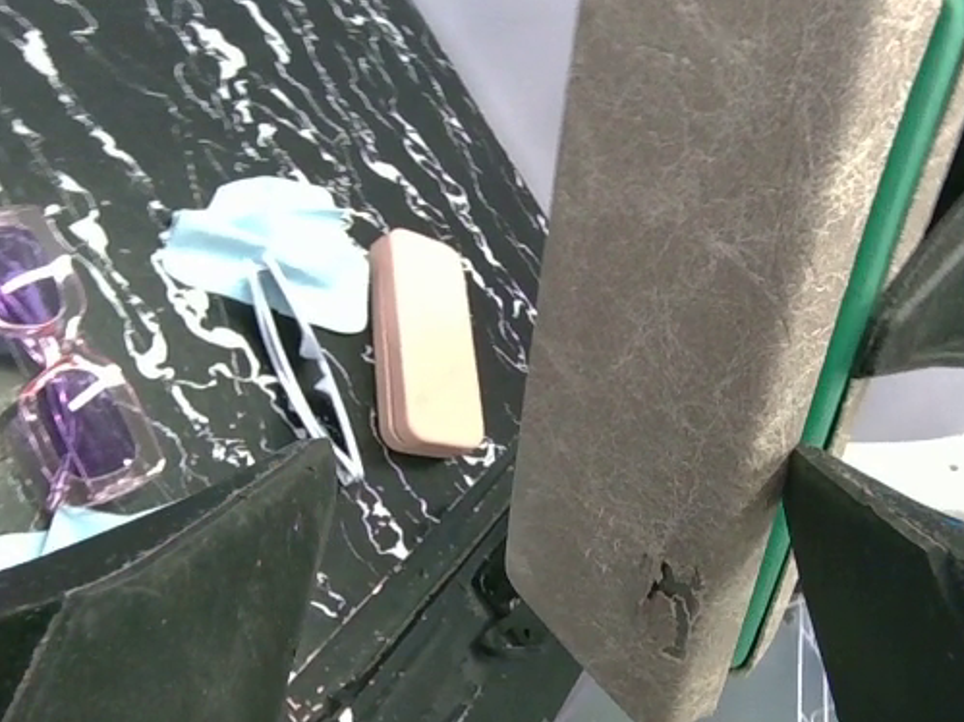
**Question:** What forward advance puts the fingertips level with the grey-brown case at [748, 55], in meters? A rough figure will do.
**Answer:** 0.03m

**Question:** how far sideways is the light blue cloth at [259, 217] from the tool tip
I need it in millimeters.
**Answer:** left by 193mm

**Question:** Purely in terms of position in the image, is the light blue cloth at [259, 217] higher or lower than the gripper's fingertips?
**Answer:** higher

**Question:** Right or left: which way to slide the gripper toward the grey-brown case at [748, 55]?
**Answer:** right

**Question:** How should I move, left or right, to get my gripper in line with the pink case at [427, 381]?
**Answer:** left

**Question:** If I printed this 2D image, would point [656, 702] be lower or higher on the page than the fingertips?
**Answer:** lower

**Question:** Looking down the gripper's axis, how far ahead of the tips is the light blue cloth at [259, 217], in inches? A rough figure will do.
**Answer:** 12in

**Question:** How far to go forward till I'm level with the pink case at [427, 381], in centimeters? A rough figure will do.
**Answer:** 24cm

